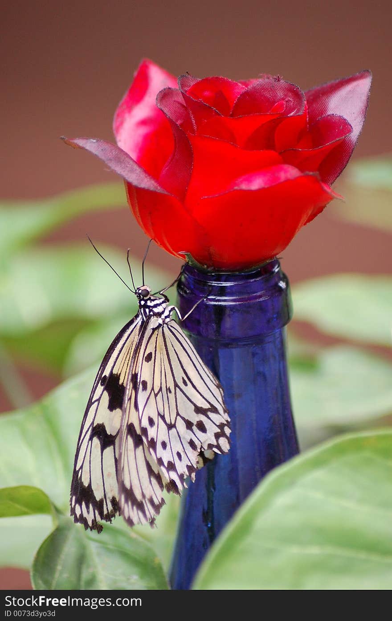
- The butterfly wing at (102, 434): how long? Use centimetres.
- 6.6 cm
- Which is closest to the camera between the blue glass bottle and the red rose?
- The red rose
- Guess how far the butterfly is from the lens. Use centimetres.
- 29.1 cm
